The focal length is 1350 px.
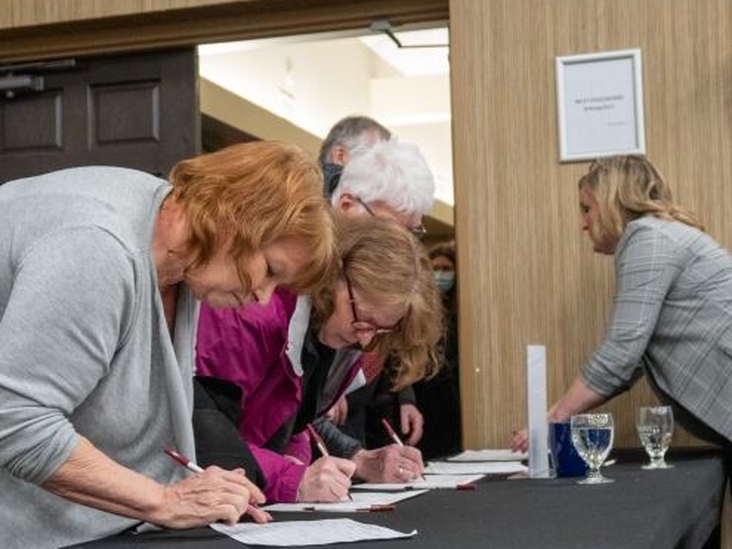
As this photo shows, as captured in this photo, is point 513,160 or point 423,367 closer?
point 423,367

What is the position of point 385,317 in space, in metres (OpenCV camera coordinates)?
(0.03, 0.07, 2.31)

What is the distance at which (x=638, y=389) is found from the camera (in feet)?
11.7

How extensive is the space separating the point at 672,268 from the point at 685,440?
0.74 meters

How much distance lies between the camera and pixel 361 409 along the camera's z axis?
3430 mm

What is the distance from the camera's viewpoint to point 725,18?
3.58m

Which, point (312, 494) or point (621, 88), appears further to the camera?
point (621, 88)

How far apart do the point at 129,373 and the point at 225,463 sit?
0.42m

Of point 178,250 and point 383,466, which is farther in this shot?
point 383,466

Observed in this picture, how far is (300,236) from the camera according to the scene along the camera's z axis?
5.66ft

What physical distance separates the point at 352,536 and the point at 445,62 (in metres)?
7.44

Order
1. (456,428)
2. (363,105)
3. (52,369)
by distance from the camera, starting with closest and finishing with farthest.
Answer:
(52,369), (456,428), (363,105)

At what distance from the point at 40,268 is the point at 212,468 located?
35 cm

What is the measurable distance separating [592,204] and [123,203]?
1.78 metres

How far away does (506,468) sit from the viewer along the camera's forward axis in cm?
276

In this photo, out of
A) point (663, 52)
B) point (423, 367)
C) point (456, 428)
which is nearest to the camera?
point (423, 367)

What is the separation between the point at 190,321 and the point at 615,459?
4.70 feet

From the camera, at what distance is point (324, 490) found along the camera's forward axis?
2.07 metres

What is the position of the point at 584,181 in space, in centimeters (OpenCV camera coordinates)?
(53, -22, 325)

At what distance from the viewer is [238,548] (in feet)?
4.81

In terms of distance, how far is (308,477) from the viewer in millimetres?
2112

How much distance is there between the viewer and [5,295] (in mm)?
1649

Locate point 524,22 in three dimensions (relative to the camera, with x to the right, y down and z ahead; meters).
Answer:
(0.44, -0.69, 3.73)
